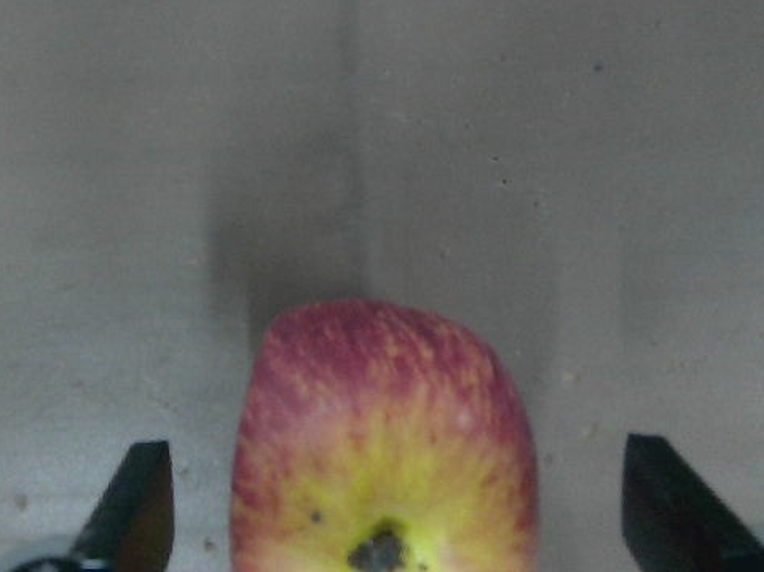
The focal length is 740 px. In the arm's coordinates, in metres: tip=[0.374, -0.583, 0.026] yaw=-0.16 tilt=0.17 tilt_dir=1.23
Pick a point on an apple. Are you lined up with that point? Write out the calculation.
Apple: at (386, 459)
Where the gripper would land: (393, 458)
Error right in the picture ≈ -0.004 m
Error up in the picture ≈ 0.012 m
Picture right, in the arm's axes = (cos(yaw), sin(yaw)) = (cos(-0.16), sin(-0.16)) = (0.987, -0.159)
Picture up, in the arm's axes = (-sin(yaw), cos(yaw)) = (0.159, 0.987)
Move = error right * picture right + error up * picture up = -0.004 * (0.987, -0.159) + 0.012 * (0.159, 0.987) = (-0.002, 0.012) m
Goal = tip + move = (0.374, -0.583) + (-0.002, 0.012) = (0.372, -0.571) m
Distance to move = sqrt((-0.002)^2 + 0.012^2) = 0.012 m
Lined up (within 0.02 m)? 0.012 < 0.02, so yes
